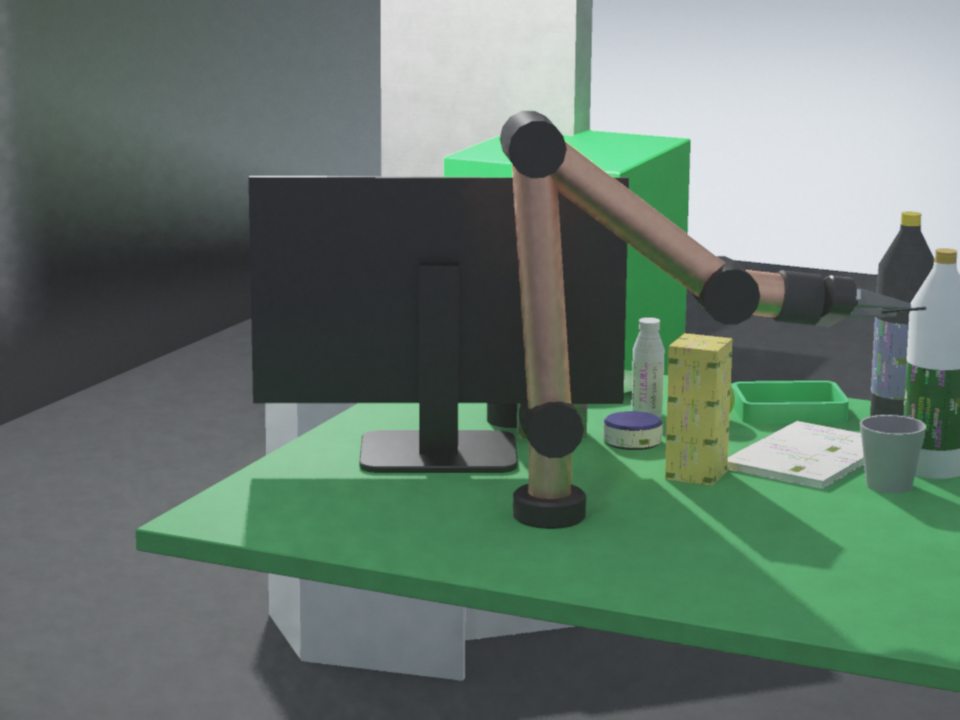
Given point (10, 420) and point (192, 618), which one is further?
point (10, 420)

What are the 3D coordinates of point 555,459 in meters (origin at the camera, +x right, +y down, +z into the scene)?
(0.097, 0.127, 2.972)

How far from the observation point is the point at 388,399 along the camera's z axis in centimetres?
324.8

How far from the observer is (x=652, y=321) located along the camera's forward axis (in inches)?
134.92

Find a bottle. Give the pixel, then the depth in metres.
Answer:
(936,368), 3.147 metres

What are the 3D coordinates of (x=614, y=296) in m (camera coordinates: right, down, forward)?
(0.186, -0.088, 3.215)

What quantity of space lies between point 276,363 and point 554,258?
516 mm

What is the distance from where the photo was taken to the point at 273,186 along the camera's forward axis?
3.164 metres

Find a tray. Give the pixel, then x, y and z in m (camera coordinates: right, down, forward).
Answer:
[790, 402], at (0.472, 0.065, 3.526)

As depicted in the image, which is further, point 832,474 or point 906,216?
point 906,216

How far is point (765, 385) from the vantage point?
11.579ft

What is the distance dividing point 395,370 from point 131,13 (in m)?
3.560

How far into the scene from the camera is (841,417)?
3433 millimetres

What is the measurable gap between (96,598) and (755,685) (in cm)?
144.4

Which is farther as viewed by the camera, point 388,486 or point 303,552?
point 388,486

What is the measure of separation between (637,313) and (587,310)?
9.174 feet

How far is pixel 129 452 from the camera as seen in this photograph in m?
6.010

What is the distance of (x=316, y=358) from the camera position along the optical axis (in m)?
3.230

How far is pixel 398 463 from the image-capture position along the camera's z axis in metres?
3.203
